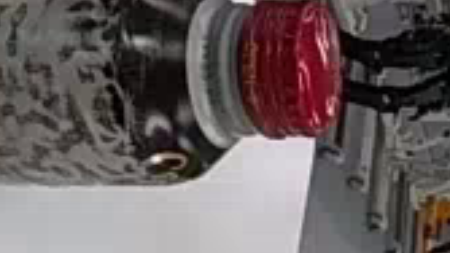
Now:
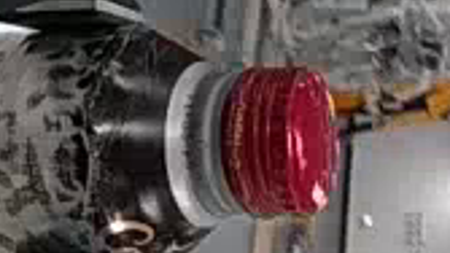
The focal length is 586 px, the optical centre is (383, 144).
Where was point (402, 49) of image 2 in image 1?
out of view
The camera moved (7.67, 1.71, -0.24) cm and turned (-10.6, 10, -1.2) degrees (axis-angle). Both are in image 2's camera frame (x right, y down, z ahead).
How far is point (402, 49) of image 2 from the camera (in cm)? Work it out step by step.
Match in image 1: out of view, so can't triangulate
Estimated depth ≈ 369.2 cm
